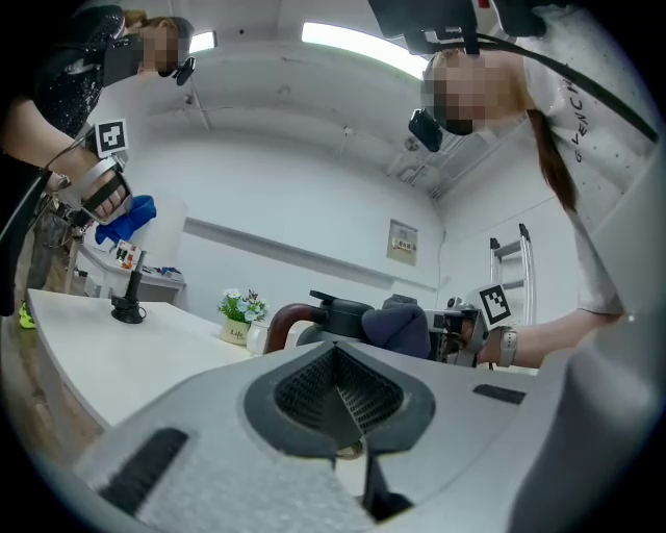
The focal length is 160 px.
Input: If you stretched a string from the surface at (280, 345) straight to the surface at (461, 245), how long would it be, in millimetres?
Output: approx. 2421 millimetres
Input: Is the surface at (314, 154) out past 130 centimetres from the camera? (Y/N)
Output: Y
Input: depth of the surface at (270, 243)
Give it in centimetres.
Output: approx. 171.1 centimetres
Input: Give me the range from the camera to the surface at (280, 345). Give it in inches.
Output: approx. 6.6 inches
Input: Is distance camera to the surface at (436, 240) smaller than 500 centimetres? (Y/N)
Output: Y
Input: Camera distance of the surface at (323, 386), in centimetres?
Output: approx. 8.6 centimetres
